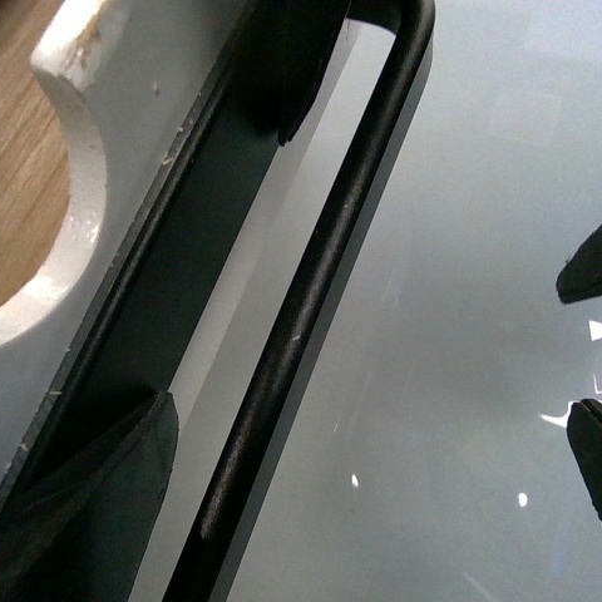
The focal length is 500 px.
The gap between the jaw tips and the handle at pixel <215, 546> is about 1.5 in.
